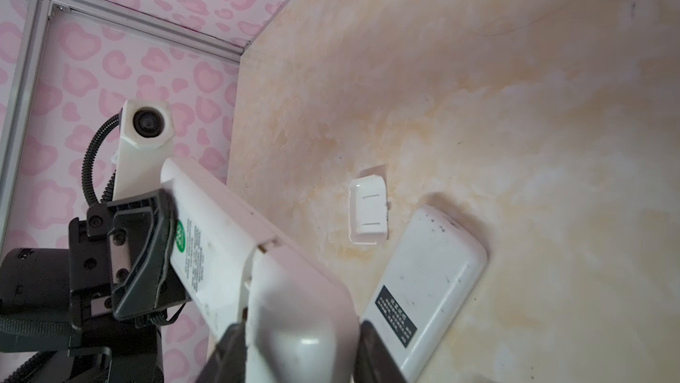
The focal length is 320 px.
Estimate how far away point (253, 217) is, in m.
0.122
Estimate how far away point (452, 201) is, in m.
0.219
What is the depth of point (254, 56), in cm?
64.7
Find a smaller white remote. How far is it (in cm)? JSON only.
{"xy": [438, 261], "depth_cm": 20.3}
